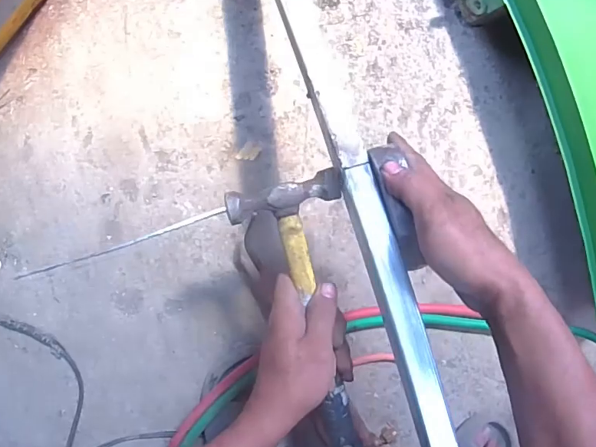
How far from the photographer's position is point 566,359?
26.6 centimetres

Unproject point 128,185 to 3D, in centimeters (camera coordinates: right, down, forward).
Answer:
(-20.2, -5.0, 53.6)

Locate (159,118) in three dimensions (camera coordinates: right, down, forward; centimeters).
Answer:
(-16.4, -12.9, 53.6)

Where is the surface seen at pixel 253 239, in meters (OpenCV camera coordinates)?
(-0.048, 0.018, 0.513)

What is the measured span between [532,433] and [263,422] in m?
0.206

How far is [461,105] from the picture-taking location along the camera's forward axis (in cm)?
57.6

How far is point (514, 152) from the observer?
58.5 cm

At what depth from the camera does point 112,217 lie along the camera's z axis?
534 mm

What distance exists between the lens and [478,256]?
294mm

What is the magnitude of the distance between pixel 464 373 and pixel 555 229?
243 mm

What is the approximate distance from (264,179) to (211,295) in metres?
0.153

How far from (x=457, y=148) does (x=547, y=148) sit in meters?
0.146

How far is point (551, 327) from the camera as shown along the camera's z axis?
27.4 cm

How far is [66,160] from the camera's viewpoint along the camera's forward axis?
52.5cm

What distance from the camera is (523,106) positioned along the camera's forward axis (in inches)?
23.12

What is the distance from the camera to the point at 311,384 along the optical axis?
0.352 metres

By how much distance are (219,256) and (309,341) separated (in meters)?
0.224

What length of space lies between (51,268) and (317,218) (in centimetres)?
33.8
